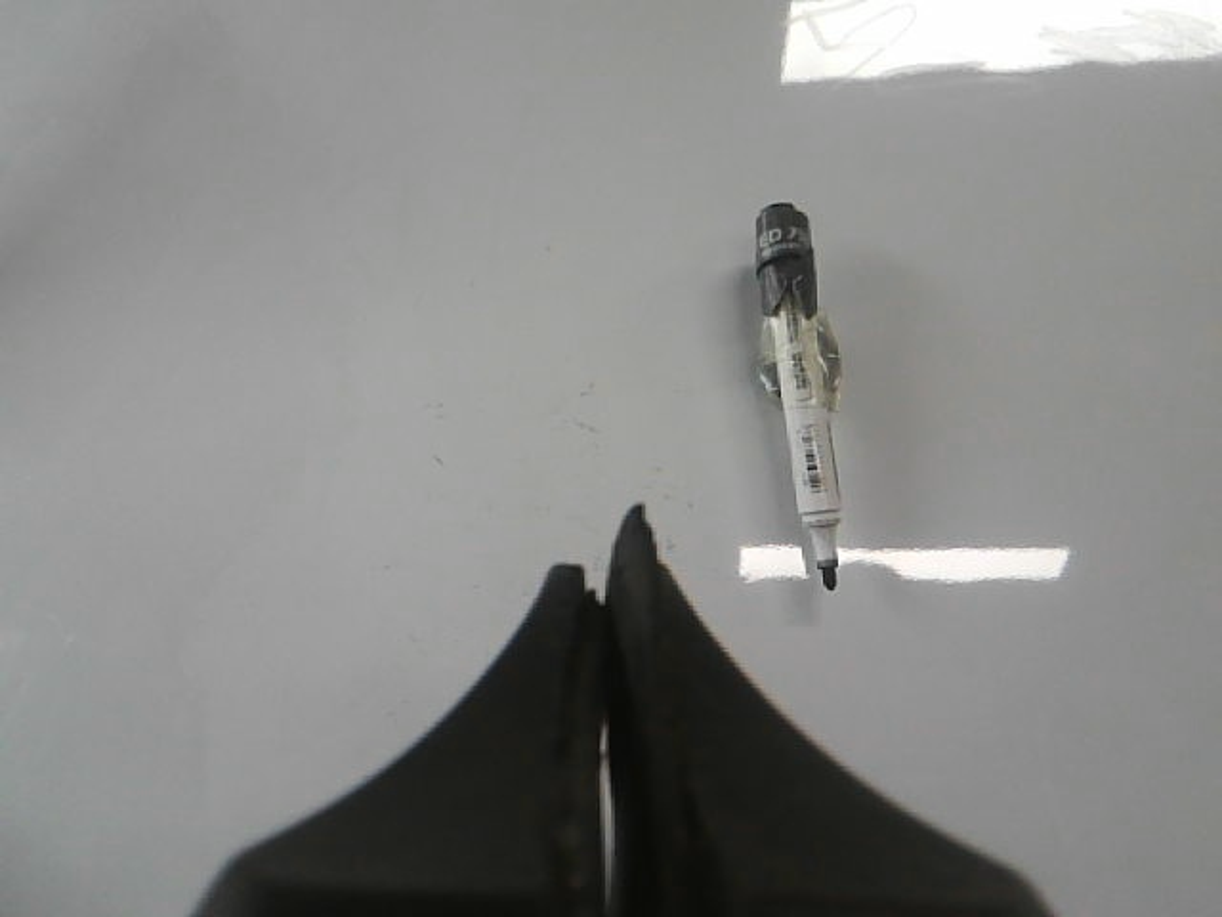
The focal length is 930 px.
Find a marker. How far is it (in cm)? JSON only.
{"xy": [799, 352], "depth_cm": 32.9}
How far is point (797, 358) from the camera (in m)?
0.33
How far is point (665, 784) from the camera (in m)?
0.07
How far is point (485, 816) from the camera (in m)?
0.06
